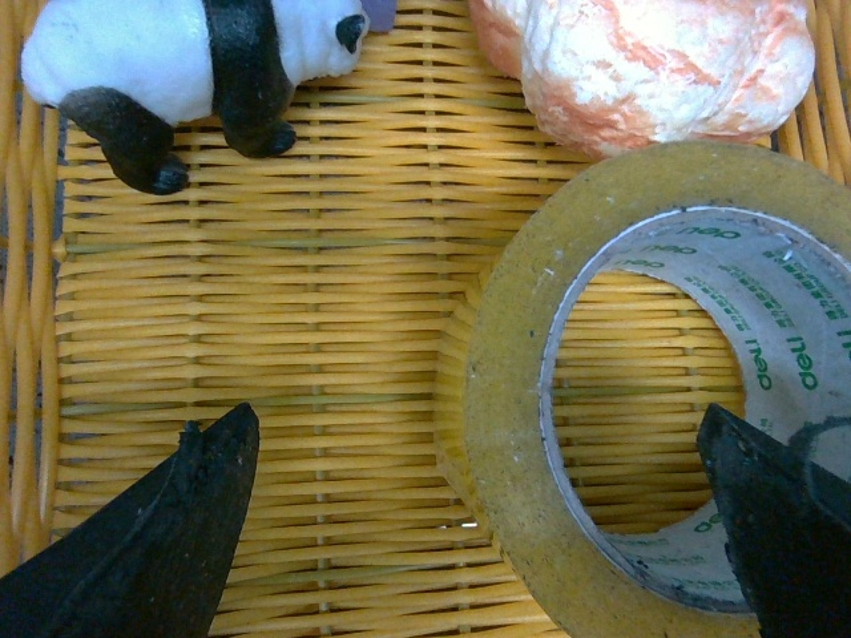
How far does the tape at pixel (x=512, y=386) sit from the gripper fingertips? 0.4 inches
